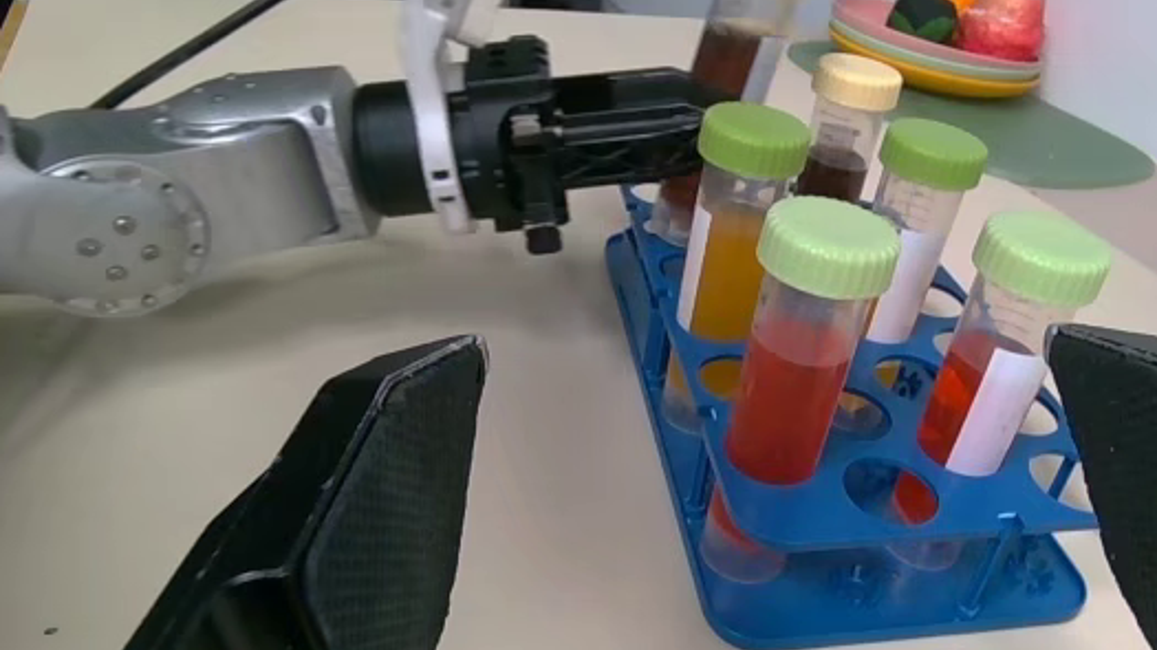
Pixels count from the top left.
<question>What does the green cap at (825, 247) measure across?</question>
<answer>3.1 cm.</answer>
